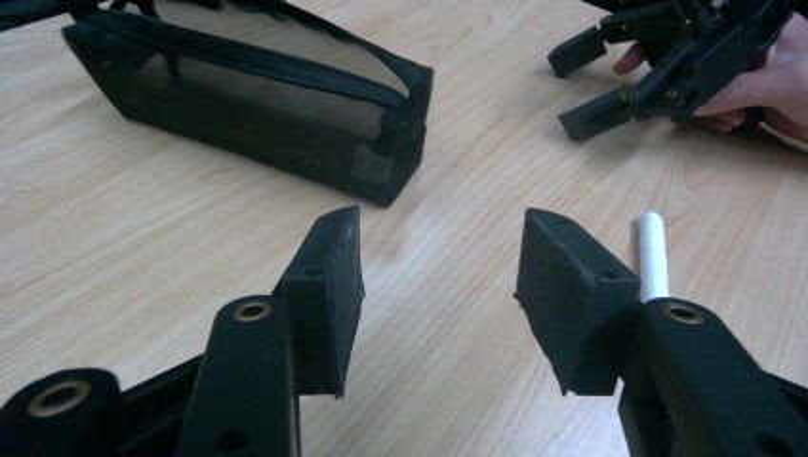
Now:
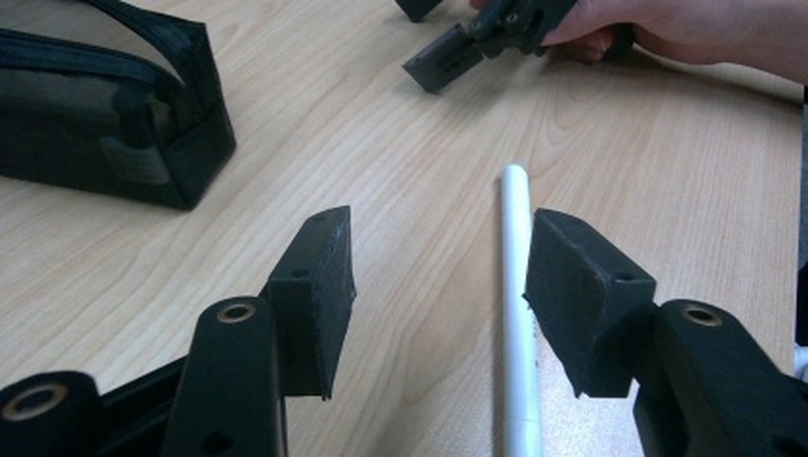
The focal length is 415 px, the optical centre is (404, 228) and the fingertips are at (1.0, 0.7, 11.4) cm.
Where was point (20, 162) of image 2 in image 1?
[274, 152]
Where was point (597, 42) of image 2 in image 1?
[730, 118]
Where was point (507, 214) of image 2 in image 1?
[647, 254]
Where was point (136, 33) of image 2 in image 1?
[393, 71]
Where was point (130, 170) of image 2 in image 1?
[367, 171]
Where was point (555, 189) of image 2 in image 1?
[684, 238]
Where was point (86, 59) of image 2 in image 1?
[367, 89]
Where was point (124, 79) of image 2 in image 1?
[388, 105]
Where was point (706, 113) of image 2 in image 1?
out of view
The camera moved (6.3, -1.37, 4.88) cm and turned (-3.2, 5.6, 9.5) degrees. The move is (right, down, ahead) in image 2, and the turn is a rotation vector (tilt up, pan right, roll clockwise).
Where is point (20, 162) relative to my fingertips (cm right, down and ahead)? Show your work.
In image 1: (274, 152)
Lens distortion: small
Corrected for the turn = (274, 152) rotated by (3.2, -5.6, -9.5) degrees = (213, 152)
Disparity in x = 213 - 20 = 193 px
Pixels from centre = 213 - 404 = -191 px
Depth = (focal length · move right - pixels from centre · move ahead) / disparity = (415 · 6.3 - (-191) · 4.88) / 193 = (2614.5 - (-932.08)) / 193 = 3546.58 / 193 = 18.4 cm
Right of the camera ≈ -17.2 cm
Down from the camera ≈ -3.0 cm
Offset = (right, down, depth) - fingertips = (-17.2, -3.0, 18.4) - (1.0, 0.7, 11.4) = (-18.2, -3.7, 7.0) cm
Between the fingers? no
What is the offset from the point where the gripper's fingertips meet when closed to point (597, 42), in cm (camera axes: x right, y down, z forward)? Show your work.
In image 1: (730, 118)
Lens distortion: small
Corrected for the turn = (730, 118) rotated by (3.2, -5.6, -9.5) degrees = (652, 54)
Disparity in x = 652 - 597 = 55 px
Pixels from centre = 652 - 404 = 248 px
Depth = (focal length · move right - pixels from centre · move ahead) / disparity = (415 · 6.3 - 248 · 4.88) / 55 = (2614.5 - 1210.24) / 55 = 1404.26 / 55 = 25.5 cm
Right of the camera ≈ 12.0 cm
Down from the camera ≈ -11.6 cm
Offset = (right, down, depth) - fingertips = (12.0, -11.6, 25.5) - (1.0, 0.7, 11.4) = (11.0, -12.3, 14.1) cm
Between the fingers? no
